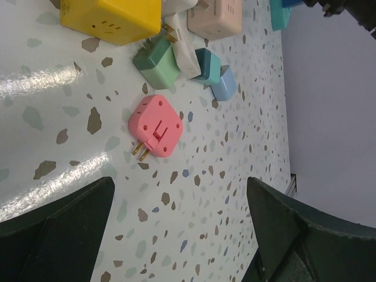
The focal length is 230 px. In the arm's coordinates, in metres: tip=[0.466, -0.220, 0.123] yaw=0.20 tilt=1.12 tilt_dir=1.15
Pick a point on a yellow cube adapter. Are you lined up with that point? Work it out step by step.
Yellow cube adapter: at (111, 20)
Where the gripper would land if lowered vertically: (92, 166)
Error right in the picture ~ -0.011 m (measured parallel to the ground, though from here the point appears right of the landing spot)
Error up in the picture ~ 0.118 m
Picture right, in the arm's axes = (cos(yaw), sin(yaw)) = (cos(0.20), sin(0.20)) = (0.980, 0.199)
Picture up, in the arm's axes = (-sin(yaw), cos(yaw)) = (-0.199, 0.980)
Move = error right * picture right + error up * picture up = -0.011 * (0.980, 0.199) + 0.118 * (-0.199, 0.980) = (-0.034, 0.113) m
Target = tip + move = (0.466, -0.220) + (-0.034, 0.113) = (0.432, -0.107) m
Distance to move = sqrt((-0.034)**2 + 0.113**2) = 0.118 m
Lined up (within 0.02 m)? 0.118 >= 0.02, so no
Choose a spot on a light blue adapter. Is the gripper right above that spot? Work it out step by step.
Light blue adapter: at (224, 83)
Where the gripper would land if lowered vertically: (92, 166)
Error right in the picture ~ 0.197 m
Error up in the picture ~ 0.111 m
Picture right, in the arm's axes = (cos(yaw), sin(yaw)) = (cos(0.20), sin(0.20)) = (0.980, 0.199)
Picture up, in the arm's axes = (-sin(yaw), cos(yaw)) = (-0.199, 0.980)
Move = error right * picture right + error up * picture up = 0.197 * (0.980, 0.199) + 0.111 * (-0.199, 0.980) = (0.171, 0.148) m
Target = tip + move = (0.466, -0.220) + (0.171, 0.148) = (0.637, -0.072) m
Distance to move = sqrt(0.171**2 + 0.148**2) = 0.226 m
Lined up (within 0.02 m)? 0.226 >= 0.02, so no
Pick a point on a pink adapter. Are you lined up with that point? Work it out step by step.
Pink adapter: at (156, 126)
Where the gripper would land if lowered vertically: (92, 166)
Error right in the picture ~ 0.065 m
Error up in the picture ~ 0.041 m
Picture right, in the arm's axes = (cos(yaw), sin(yaw)) = (cos(0.20), sin(0.20)) = (0.980, 0.199)
Picture up, in the arm's axes = (-sin(yaw), cos(yaw)) = (-0.199, 0.980)
Move = error right * picture right + error up * picture up = 0.065 * (0.980, 0.199) + 0.041 * (-0.199, 0.980) = (0.056, 0.053) m
Target = tip + move = (0.466, -0.220) + (0.056, 0.053) = (0.522, -0.167) m
Distance to move = sqrt(0.056**2 + 0.053**2) = 0.077 m
Lined up (within 0.02 m)? 0.077 >= 0.02, so no
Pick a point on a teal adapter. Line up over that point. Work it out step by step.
Teal adapter: at (207, 66)
Where the gripper would land if lowered vertically: (92, 166)
Error right in the picture ~ 0.148 m
Error up in the picture ~ 0.126 m
Picture right, in the arm's axes = (cos(yaw), sin(yaw)) = (cos(0.20), sin(0.20)) = (0.980, 0.199)
Picture up, in the arm's axes = (-sin(yaw), cos(yaw)) = (-0.199, 0.980)
Move = error right * picture right + error up * picture up = 0.148 * (0.980, 0.199) + 0.126 * (-0.199, 0.980) = (0.120, 0.153) m
Target = tip + move = (0.466, -0.220) + (0.120, 0.153) = (0.586, -0.067) m
Distance to move = sqrt(0.120**2 + 0.153**2) = 0.194 m
Lined up already (within 0.02 m)? 0.194 >= 0.02, so no
